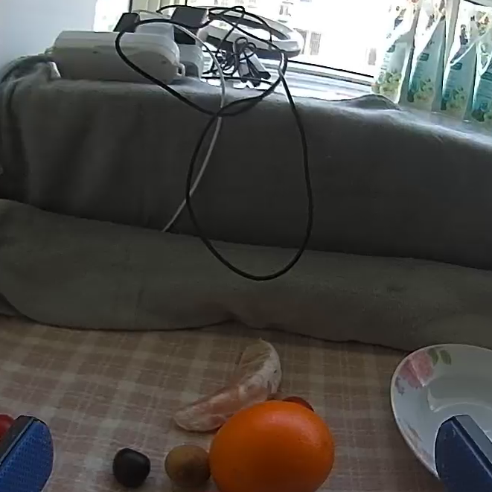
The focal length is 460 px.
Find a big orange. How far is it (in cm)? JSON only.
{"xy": [272, 455], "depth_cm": 23.3}
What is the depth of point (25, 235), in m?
0.39
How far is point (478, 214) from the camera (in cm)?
40.6
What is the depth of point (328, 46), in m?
1.03
